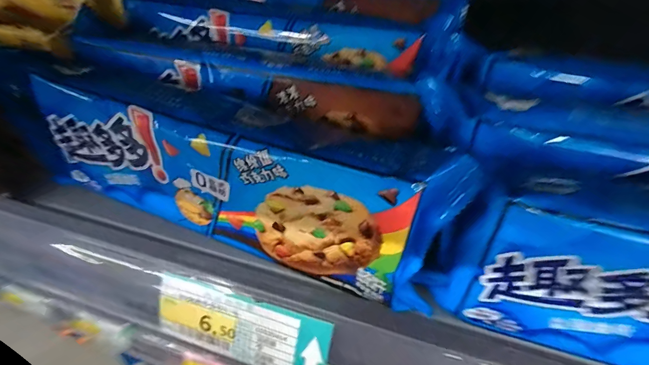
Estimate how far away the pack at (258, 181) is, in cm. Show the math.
Edge pixels: (37, 105), (479, 189)
Real size ~ 21.7 cm
Size in pixels = sqrt((479 - 37)**2 + (189 - 105)**2) = 450 px
Focal length ~ 340 px
Distance from the camera = focal length * real size / size in pixels = 340 * 21.7 / 450 = 16.4 cm
